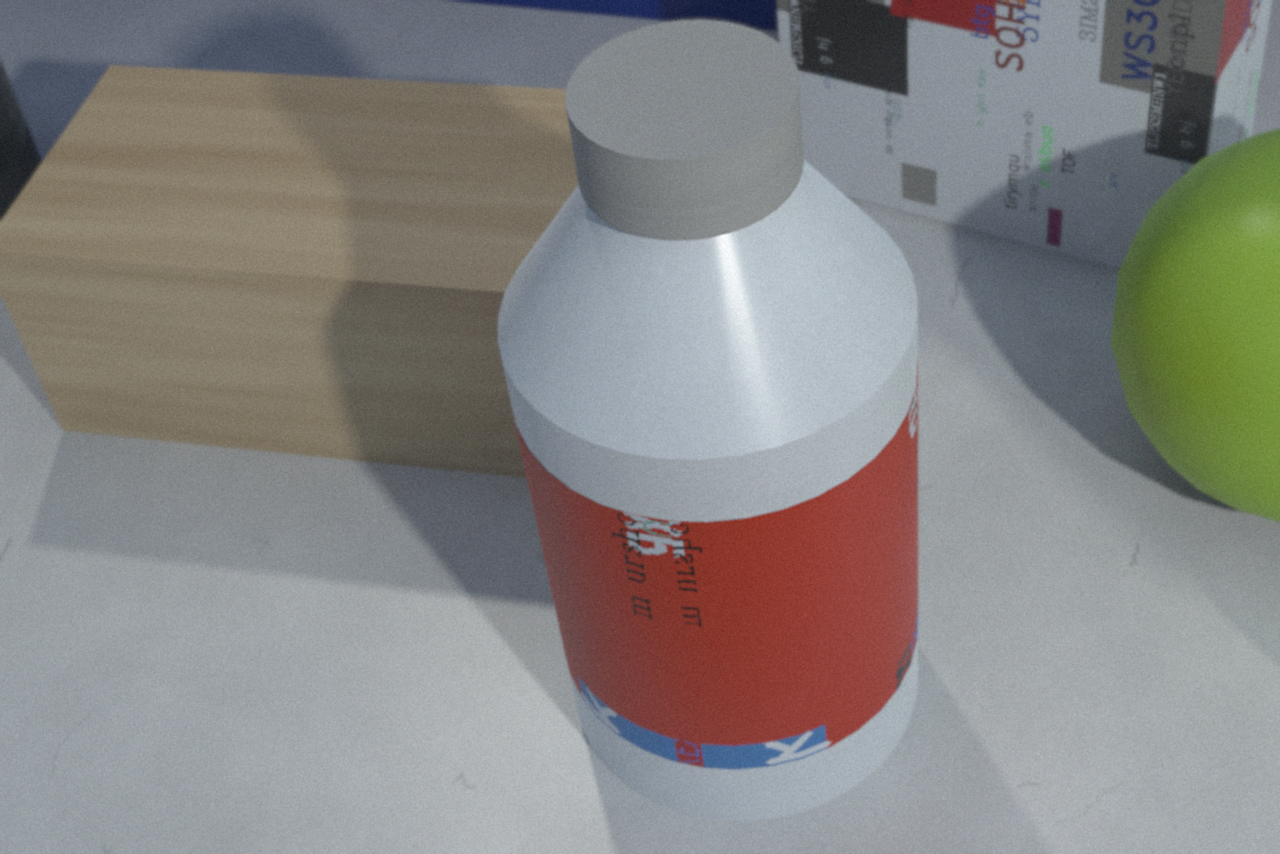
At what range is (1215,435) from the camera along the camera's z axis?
0.314 meters

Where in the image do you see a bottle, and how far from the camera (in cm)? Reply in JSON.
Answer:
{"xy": [720, 434], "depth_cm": 25.0}

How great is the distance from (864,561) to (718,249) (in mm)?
57

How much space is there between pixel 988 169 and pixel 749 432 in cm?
16.4

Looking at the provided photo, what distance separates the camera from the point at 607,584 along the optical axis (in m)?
0.277

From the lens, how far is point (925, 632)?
0.334 meters

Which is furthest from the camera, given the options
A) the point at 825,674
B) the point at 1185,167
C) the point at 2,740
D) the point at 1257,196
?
the point at 1185,167

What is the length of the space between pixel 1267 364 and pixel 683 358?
10.8 cm

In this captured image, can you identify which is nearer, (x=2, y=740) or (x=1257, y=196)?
(x=1257, y=196)

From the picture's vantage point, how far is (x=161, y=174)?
0.370 metres

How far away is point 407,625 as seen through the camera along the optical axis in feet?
1.141

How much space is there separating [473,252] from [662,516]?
0.100 metres

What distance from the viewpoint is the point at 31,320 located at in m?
0.371

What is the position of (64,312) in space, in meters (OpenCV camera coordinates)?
(-0.110, -0.022, 0.367)

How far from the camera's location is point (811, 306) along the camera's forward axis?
0.250m

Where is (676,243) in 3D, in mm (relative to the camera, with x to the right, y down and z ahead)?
(5, -24, 245)

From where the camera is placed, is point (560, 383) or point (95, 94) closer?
point (560, 383)

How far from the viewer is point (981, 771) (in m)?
0.313
